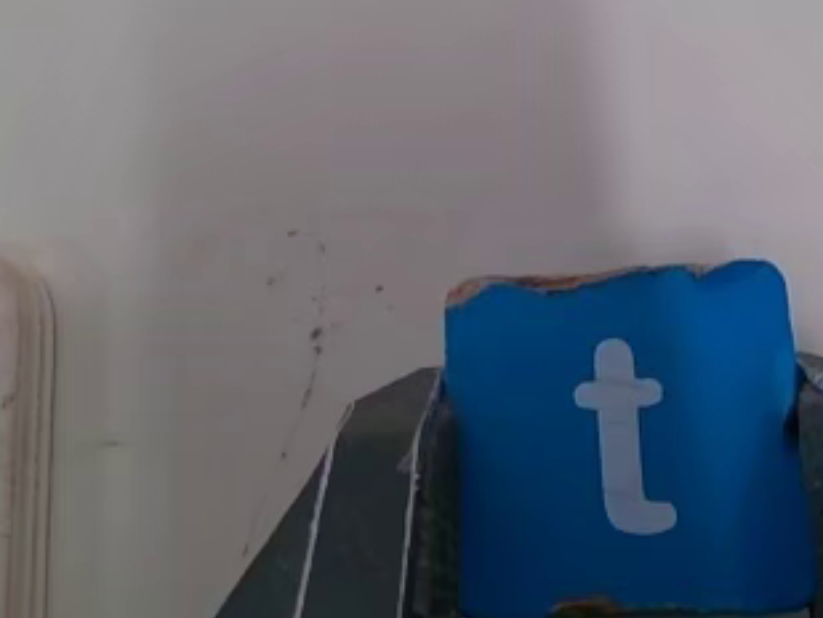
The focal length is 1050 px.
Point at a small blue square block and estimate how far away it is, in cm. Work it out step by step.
Location: (621, 403)
Opposite edges: (616, 276), (639, 610)
Apparent size = √((639 − 616)² + (610 − 276)²) = 335 px
Real size ≈ 2.9 cm
Depth = focal length × real size / apparent size = 1050 × 2.9 / 335 = 9.1 cm
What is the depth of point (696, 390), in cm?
9.1
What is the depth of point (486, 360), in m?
0.094
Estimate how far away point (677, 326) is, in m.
0.093
